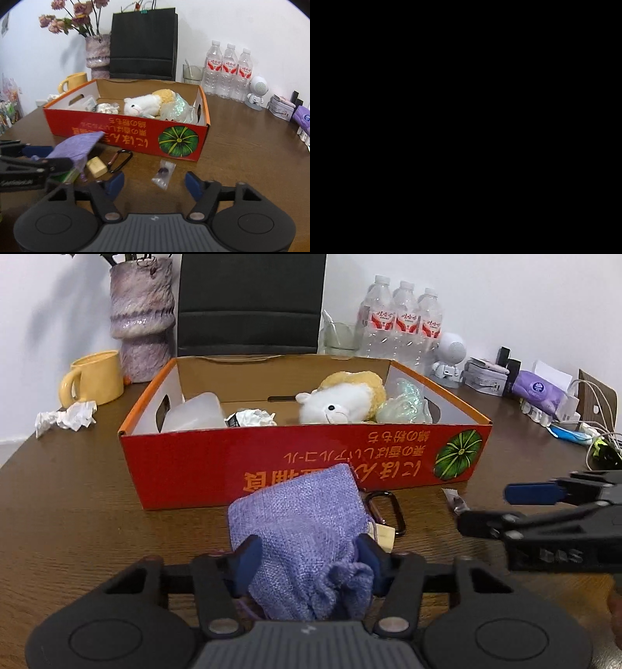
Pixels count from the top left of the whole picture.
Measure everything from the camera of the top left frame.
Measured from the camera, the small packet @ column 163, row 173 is 0.201 m away.
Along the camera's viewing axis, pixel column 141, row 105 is 0.296 m out.
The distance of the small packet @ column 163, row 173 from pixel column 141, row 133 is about 0.068 m.
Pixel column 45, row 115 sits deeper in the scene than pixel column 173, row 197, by 0.067 m.
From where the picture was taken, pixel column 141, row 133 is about 0.217 m away.
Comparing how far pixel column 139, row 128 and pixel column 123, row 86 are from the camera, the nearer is pixel column 139, row 128.
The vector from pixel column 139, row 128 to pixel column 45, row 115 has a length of 0.224 m.
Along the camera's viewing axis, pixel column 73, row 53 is 0.631 m out.
